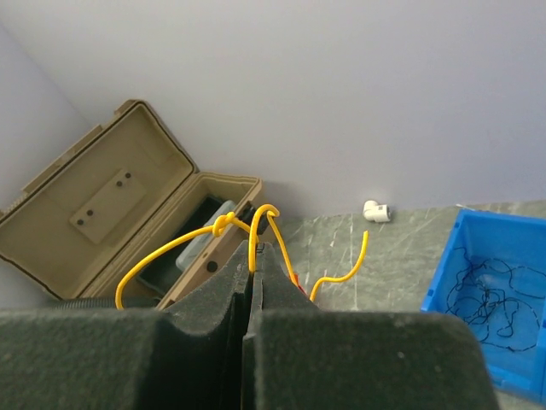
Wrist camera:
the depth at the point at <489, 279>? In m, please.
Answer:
0.63 m
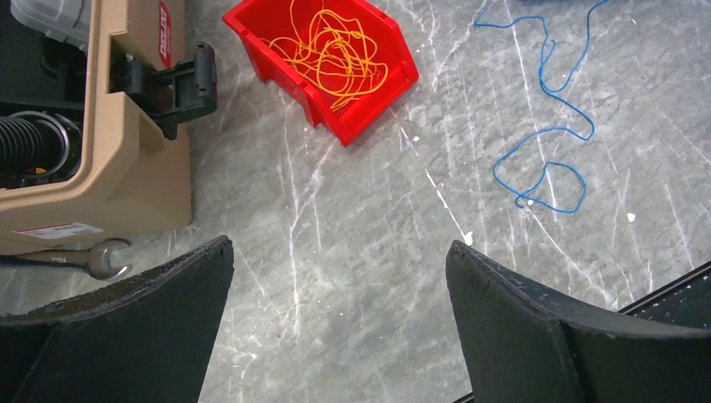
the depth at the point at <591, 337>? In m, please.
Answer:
0.06 m
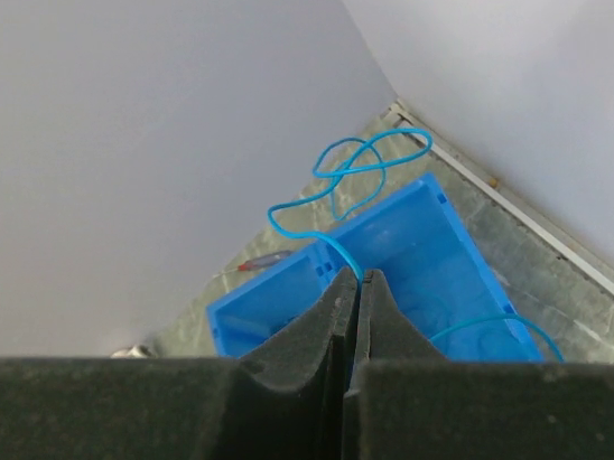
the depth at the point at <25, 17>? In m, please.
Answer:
0.44 m
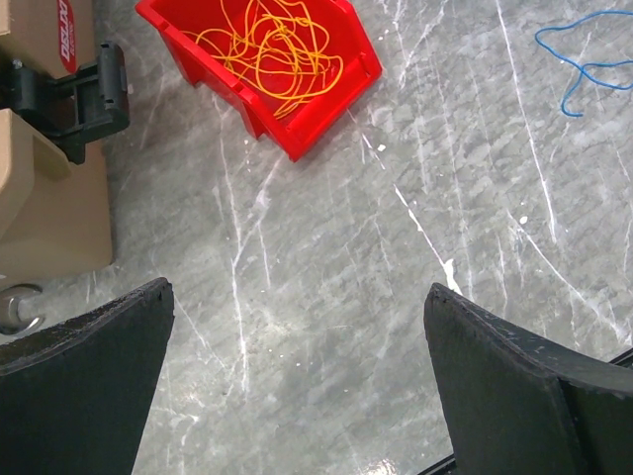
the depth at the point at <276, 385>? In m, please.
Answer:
0.35 m
